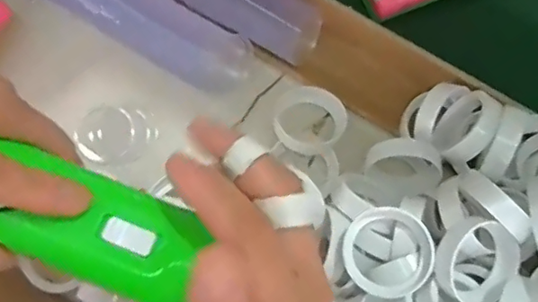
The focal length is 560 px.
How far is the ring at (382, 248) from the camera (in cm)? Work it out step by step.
Opposite edges: (340, 252), (434, 252)
Physical size ≈ 5.8 cm
Apparent size = 434 - 340 = 94 px
Depth = focal length × physical size / apparent size = 560 × 5.8 / 94 = 34.6 cm
